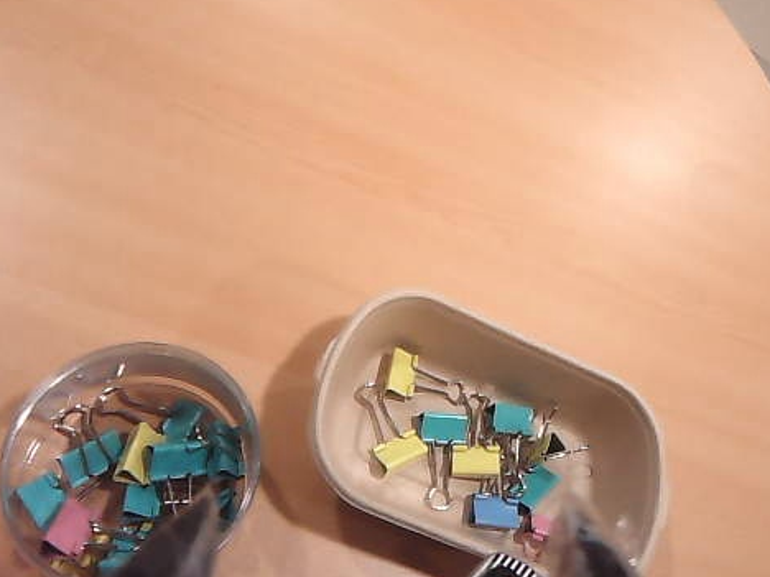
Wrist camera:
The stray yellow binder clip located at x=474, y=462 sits 31.6 cm from the gripper's fingertips.
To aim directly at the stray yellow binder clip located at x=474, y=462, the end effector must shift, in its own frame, down.
